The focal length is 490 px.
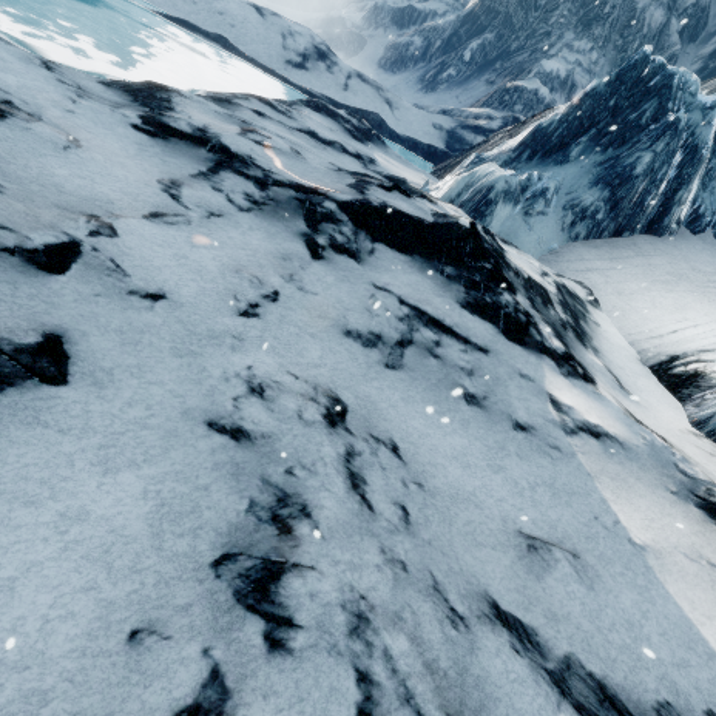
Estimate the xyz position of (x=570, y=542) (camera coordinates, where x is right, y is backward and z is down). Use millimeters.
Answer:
(2231, -5337, 1989)

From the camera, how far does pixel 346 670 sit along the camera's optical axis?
274 centimetres

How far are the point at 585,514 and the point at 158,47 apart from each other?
2433 cm

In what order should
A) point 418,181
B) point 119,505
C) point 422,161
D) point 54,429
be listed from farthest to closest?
point 422,161 → point 418,181 → point 54,429 → point 119,505

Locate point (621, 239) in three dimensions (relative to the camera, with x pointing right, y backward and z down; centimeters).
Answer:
(939, -1966, -412)

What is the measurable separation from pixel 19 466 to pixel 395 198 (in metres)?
9.82

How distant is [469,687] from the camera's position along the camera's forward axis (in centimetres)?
303

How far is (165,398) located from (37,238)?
7.12ft

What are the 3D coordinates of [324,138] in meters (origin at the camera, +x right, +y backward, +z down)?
(-1.37, -19.32, -8.03)

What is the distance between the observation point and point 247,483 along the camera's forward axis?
146 inches

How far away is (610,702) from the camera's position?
3557mm

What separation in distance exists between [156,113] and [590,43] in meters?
59.5

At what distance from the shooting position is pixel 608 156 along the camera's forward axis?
20.8 m

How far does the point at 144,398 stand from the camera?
3938 millimetres

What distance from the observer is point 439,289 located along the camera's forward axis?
30.3ft

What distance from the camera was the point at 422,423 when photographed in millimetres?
6025

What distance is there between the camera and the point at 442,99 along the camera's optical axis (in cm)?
5639

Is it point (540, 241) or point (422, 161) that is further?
point (422, 161)

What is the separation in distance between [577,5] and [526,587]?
68.7 meters

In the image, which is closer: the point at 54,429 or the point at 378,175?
the point at 54,429

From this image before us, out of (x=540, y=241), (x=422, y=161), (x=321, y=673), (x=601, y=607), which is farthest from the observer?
(x=422, y=161)

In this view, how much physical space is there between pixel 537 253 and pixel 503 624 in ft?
52.8

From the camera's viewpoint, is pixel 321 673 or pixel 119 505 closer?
pixel 321 673
